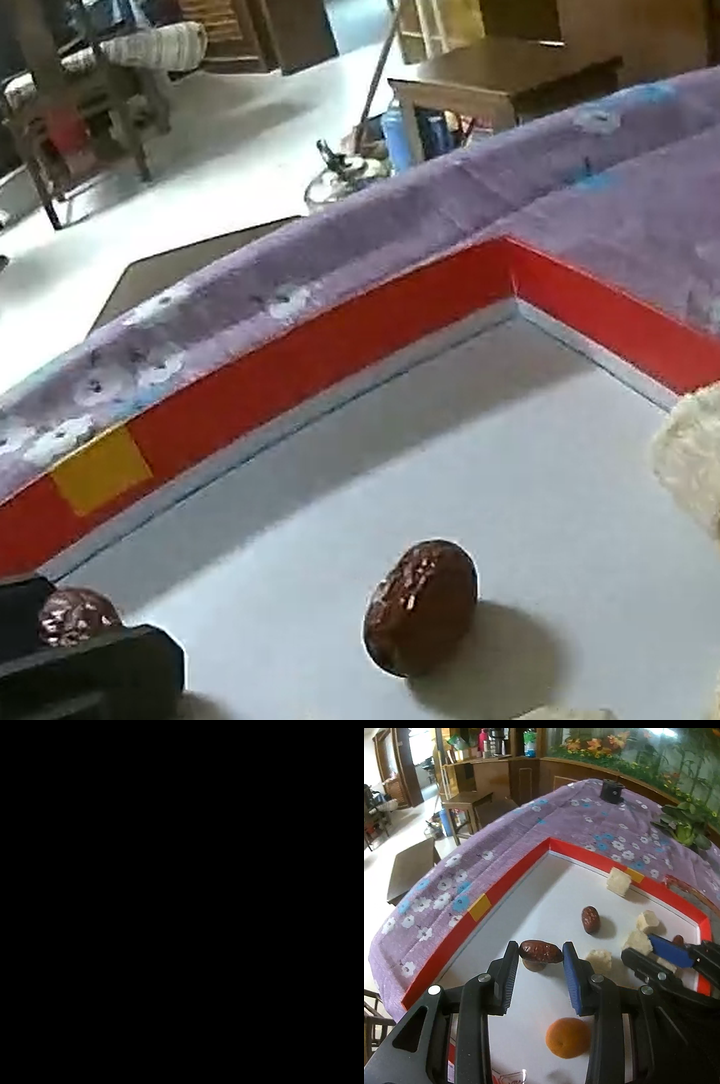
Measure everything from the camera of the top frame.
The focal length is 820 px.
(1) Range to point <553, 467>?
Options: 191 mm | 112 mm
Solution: 191 mm
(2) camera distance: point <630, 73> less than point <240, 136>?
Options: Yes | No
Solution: Yes
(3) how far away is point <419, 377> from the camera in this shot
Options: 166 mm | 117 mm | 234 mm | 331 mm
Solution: 234 mm
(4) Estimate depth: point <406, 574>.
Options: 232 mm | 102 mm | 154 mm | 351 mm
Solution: 154 mm
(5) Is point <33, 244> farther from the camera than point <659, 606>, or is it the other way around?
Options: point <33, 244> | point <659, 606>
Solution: point <33, 244>
